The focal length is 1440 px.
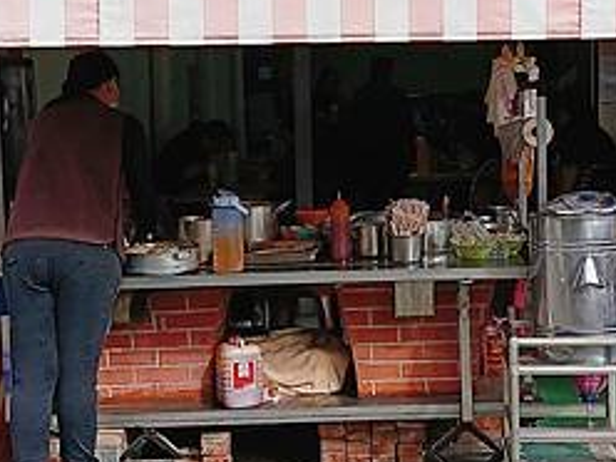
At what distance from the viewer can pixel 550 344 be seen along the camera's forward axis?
606cm

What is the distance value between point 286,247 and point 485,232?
41.0 inches

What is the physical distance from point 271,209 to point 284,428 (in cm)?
116

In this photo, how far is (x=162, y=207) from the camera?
28.4 feet

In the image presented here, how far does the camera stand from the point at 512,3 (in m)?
5.42

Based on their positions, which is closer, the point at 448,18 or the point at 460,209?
the point at 448,18

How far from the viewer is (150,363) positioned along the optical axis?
713cm

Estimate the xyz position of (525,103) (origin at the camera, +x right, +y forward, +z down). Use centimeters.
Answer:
(105, 691, -62)

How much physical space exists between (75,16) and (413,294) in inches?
88.3

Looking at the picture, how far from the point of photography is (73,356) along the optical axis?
638 cm

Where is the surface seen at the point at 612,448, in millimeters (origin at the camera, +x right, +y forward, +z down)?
(1315, 6264, 937)

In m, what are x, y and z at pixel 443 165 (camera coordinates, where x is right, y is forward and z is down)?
(0.96, 10.18, -0.46)

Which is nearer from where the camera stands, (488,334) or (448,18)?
(448,18)

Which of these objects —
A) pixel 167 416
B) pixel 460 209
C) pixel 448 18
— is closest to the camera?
pixel 448 18

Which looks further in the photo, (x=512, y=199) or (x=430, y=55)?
(x=430, y=55)

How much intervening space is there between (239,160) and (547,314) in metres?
4.10

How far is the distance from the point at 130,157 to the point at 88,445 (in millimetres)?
1387

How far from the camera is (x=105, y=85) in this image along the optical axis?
6545 mm

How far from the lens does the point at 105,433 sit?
6891 mm

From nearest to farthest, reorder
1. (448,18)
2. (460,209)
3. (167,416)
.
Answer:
(448,18)
(167,416)
(460,209)

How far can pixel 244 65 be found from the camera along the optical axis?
1041 cm

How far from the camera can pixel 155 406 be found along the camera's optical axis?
7.06m

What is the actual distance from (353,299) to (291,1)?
1935mm
